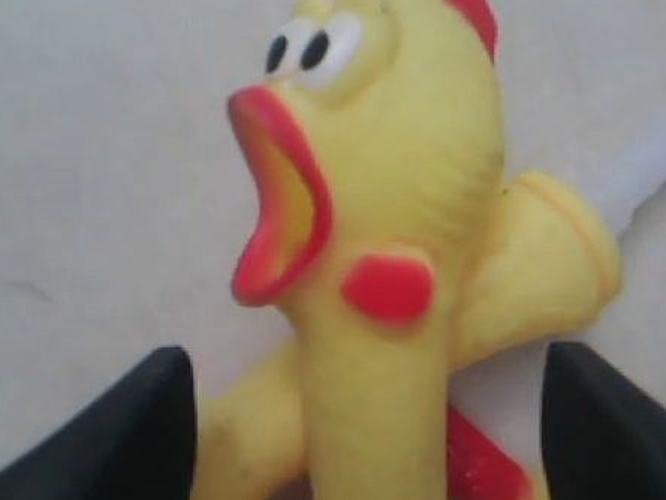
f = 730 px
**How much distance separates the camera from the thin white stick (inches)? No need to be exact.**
8 in

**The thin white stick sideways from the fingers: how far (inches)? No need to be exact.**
Right by 3 in

